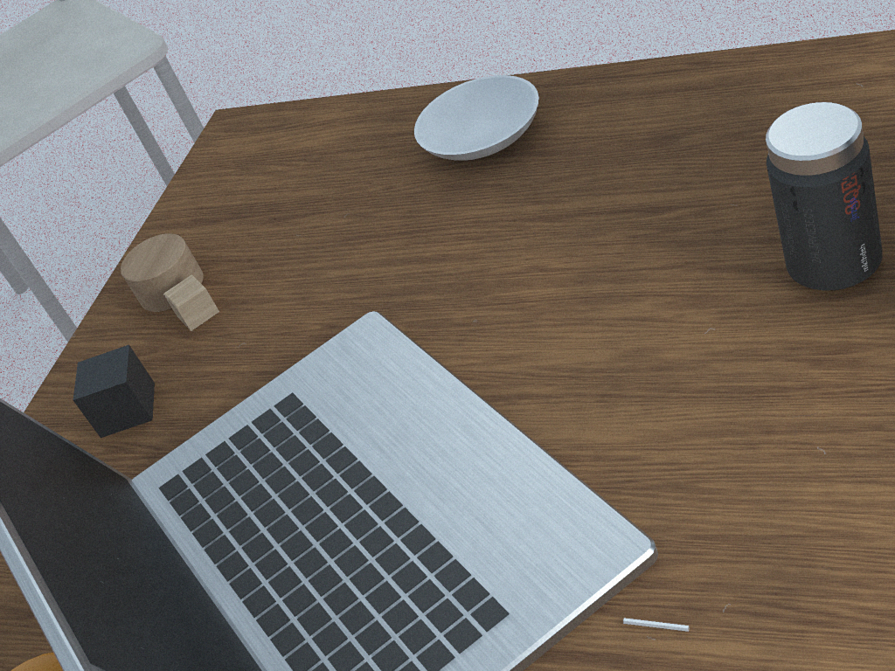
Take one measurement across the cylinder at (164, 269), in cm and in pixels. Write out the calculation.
True span ≈ 5.5 cm
Edges: (132, 291), (190, 253)
Span in the image = sqrt((190 - 132)^2 + (291 - 253)^2) = 69 px
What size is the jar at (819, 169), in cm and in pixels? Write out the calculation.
True span ≈ 11.8 cm
Edges: (811, 103), (835, 289)
Span in the image = sqrt((835 - 811)^2 + (289 - 103)^2) = 188 px
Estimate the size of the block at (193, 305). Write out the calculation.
True span ≈ 3.6 cm
Edges: (178, 283), (204, 321)
Span in the image = sqrt((204 - 178)^2 + (321 - 283)^2) = 46 px
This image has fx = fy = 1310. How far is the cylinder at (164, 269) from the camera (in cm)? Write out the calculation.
Depth = focal length * true span / span in the image = 1310 * 5.5 / 69 = 104.4 cm
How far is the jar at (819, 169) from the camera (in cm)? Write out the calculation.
Depth = focal length * true span / span in the image = 1310 * 11.8 / 188 = 82.2 cm
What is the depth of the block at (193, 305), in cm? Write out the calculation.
Depth = focal length * true span / span in the image = 1310 * 3.6 / 46 = 102.5 cm
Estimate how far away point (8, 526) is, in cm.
62.1
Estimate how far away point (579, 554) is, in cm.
73.3
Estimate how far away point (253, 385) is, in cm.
94.9
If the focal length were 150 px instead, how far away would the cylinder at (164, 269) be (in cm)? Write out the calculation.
Depth = focal length * true span / span in the image = 150 * 5.5 / 69 = 12.0 cm
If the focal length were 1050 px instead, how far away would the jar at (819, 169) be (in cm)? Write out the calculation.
Depth = focal length * true span / span in the image = 1050 * 11.8 / 188 = 65.9 cm
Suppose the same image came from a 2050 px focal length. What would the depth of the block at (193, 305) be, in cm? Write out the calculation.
Depth = focal length * true span / span in the image = 2050 * 3.6 / 46 = 160.4 cm
